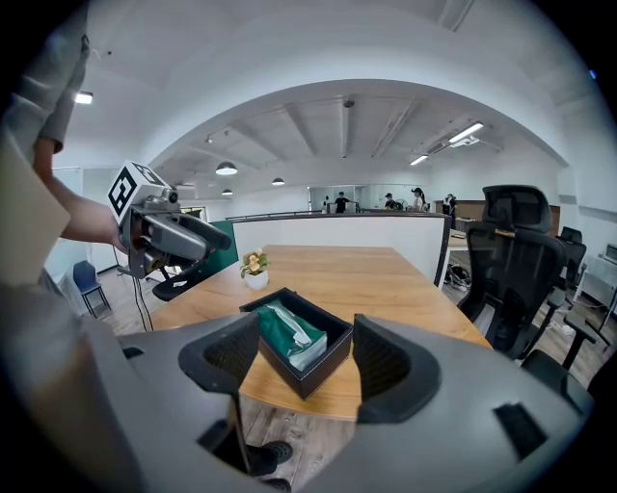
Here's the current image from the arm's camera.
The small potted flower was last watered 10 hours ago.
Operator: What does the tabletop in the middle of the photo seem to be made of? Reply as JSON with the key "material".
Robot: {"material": "wood"}
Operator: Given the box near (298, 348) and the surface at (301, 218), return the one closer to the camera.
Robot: The box near (298, 348).
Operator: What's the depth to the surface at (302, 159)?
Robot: 5669 millimetres.
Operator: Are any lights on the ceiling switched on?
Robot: Yes, some of the ceiling lights are on.
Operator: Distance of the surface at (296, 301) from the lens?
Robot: 332 millimetres.
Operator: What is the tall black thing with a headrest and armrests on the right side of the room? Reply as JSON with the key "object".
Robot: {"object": "office chair"}
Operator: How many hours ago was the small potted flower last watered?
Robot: It was last watered 10 hours ago.
